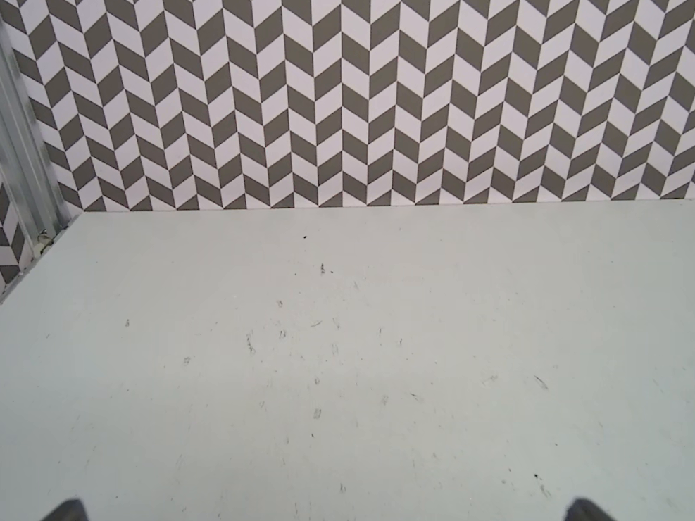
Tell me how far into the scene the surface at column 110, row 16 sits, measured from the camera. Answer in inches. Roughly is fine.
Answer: around 16 inches
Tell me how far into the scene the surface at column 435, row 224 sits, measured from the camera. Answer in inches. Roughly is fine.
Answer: around 17 inches
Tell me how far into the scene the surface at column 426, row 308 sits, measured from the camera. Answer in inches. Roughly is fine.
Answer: around 14 inches
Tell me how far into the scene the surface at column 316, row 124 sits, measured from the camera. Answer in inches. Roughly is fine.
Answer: around 18 inches
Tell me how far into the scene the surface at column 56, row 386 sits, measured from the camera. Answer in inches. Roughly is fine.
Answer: around 11 inches
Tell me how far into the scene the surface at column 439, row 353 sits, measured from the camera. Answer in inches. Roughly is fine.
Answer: around 12 inches
